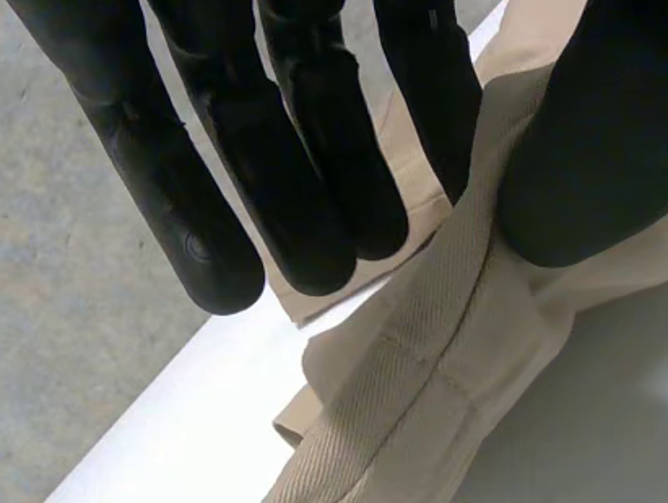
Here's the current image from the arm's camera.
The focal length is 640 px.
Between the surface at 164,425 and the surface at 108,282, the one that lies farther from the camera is the surface at 108,282.
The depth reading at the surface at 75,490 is 59.0 cm.
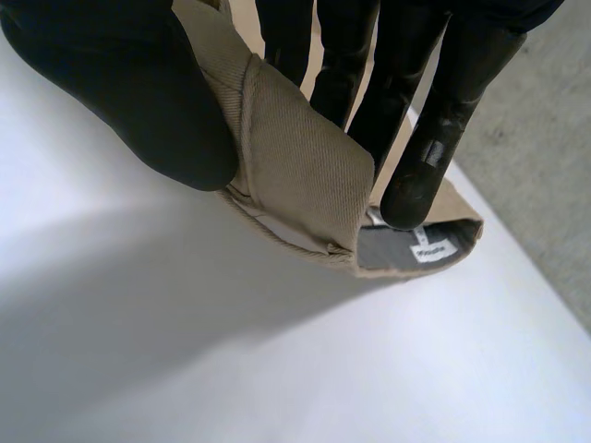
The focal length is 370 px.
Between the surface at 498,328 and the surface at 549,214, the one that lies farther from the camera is the surface at 549,214.
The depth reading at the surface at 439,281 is 40.2 cm.
